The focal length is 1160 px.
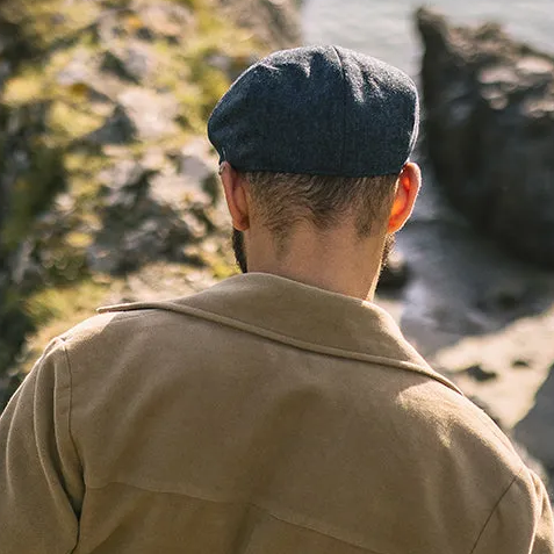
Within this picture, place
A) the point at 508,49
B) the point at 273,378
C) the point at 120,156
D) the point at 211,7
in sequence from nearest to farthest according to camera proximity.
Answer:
the point at 273,378, the point at 120,156, the point at 211,7, the point at 508,49

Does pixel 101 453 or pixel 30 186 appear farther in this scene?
pixel 30 186

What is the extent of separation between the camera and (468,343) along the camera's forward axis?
12.8 metres

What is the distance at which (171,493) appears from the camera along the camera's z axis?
2.02m

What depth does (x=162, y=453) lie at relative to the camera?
200 centimetres

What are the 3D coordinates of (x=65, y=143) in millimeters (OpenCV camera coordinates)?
(-1288, -806, 7192)

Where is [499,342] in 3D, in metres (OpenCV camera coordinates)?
(2.48, 0.72, 12.82)

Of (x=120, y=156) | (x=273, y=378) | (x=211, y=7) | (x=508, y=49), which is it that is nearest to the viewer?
(x=273, y=378)

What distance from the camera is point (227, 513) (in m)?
2.03

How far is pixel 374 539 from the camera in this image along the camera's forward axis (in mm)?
1964

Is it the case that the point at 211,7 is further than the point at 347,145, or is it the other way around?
the point at 211,7

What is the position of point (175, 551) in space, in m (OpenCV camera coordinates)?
(-0.18, 0.50, 2.07)

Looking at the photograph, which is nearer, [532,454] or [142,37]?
[142,37]

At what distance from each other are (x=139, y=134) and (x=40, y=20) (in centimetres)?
167

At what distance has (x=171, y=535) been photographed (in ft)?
6.74

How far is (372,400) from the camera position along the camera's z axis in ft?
6.42

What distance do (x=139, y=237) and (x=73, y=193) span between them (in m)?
0.63

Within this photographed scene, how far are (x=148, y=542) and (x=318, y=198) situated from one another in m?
0.69

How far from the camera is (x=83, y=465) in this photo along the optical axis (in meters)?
2.06

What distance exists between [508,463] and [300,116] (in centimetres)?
69

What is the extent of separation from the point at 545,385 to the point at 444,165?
555 centimetres

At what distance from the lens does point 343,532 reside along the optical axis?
197cm

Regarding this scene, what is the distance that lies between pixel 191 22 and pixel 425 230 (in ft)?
24.2
